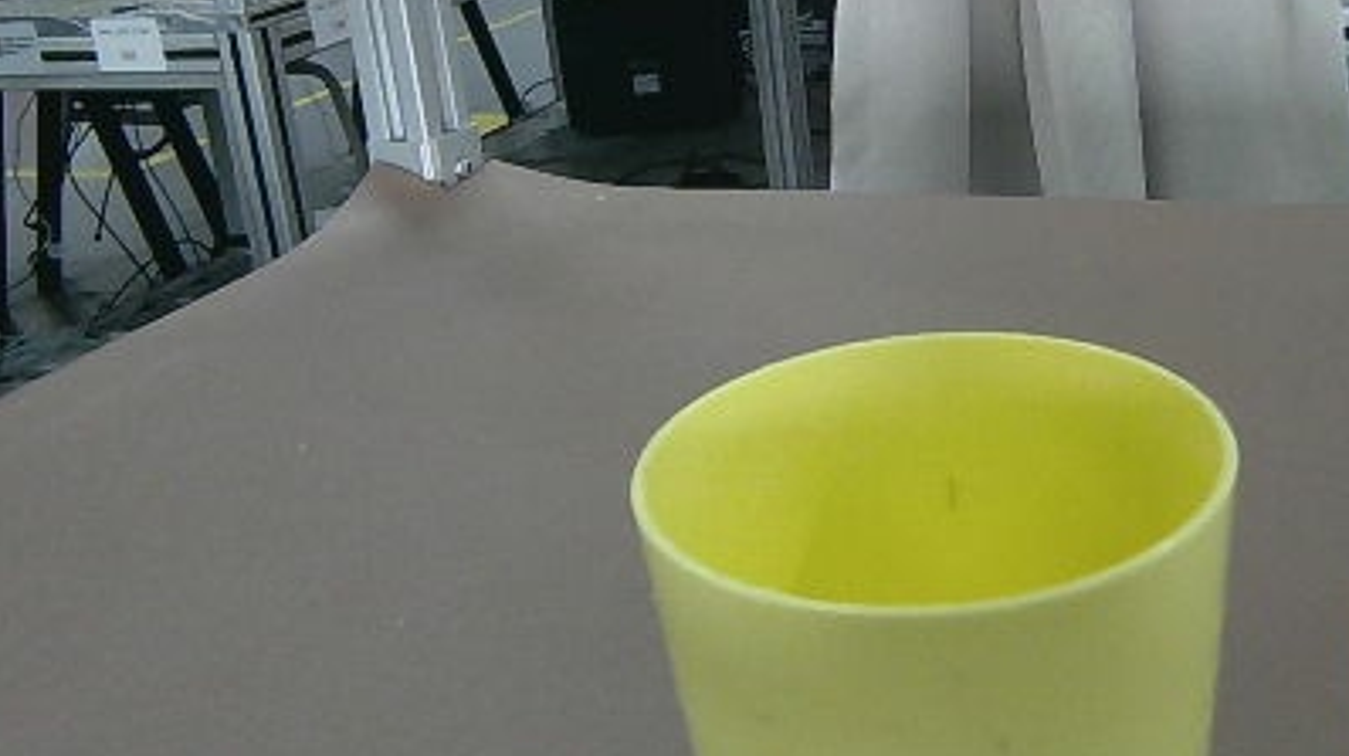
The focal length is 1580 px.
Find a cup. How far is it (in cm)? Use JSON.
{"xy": [940, 550], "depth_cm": 24.2}
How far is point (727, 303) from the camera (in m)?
0.503
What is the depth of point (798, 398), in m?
0.228
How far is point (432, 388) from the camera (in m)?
0.460
